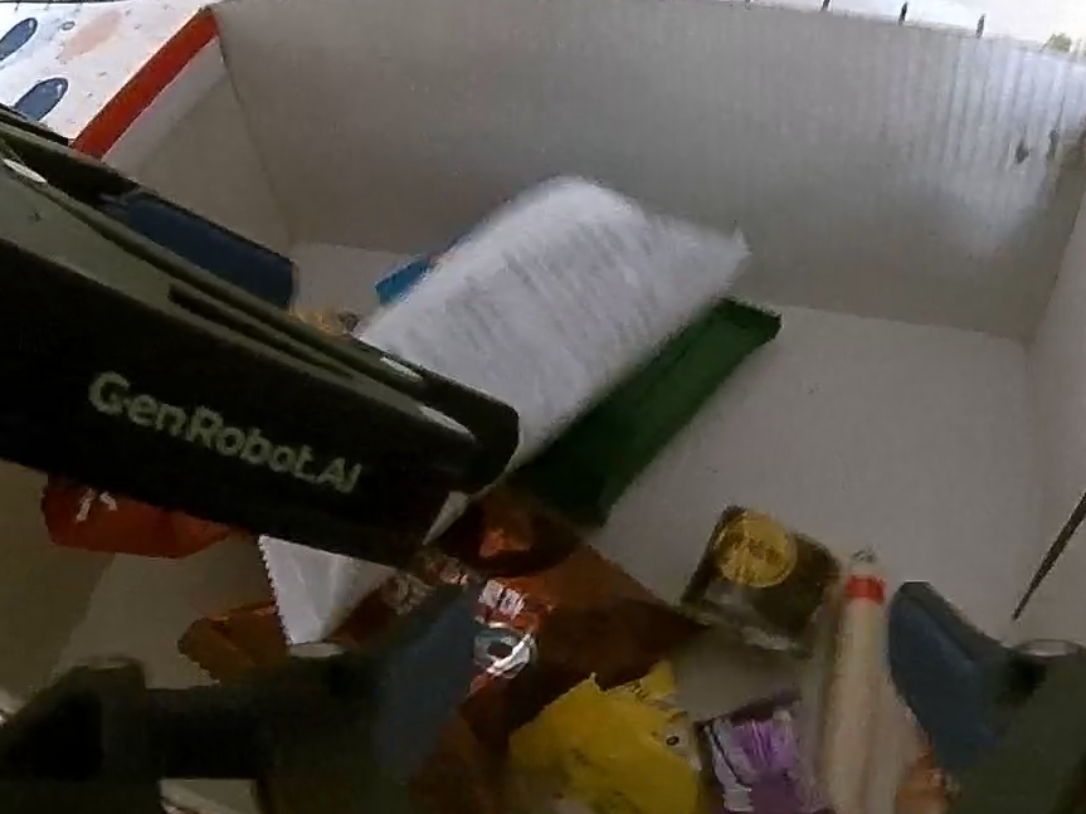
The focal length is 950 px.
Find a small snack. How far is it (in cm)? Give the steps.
Position in the image: (765, 580)
Edge pixels: (705, 552), (827, 614)
Size in pixels = sqrt((827 - 705)**2 + (614 - 552)**2) = 137 px
True size ~ 3.3 cm
Depth = focal length * true size / size in pixels = 950 * 3.3 / 137 = 22.9 cm
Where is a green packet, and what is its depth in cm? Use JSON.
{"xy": [612, 443], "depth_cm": 25.9}
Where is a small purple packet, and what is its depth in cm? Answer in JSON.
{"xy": [765, 790], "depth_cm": 19.5}
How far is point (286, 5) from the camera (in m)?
0.256
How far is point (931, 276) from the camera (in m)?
0.281
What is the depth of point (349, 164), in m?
0.301
